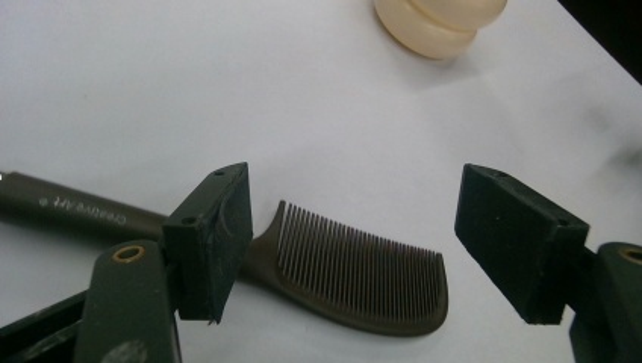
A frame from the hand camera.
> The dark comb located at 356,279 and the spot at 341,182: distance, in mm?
Somewhere around 58 millimetres.
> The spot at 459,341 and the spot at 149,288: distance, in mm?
Somewhere around 176 millimetres.
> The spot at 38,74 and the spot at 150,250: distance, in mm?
Somewhere around 150 millimetres.
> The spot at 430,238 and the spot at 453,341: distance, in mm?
Somewhere around 58 millimetres.
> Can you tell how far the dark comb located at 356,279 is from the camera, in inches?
Around 6.6 inches.
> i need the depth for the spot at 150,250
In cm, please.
About 6.9 centimetres.
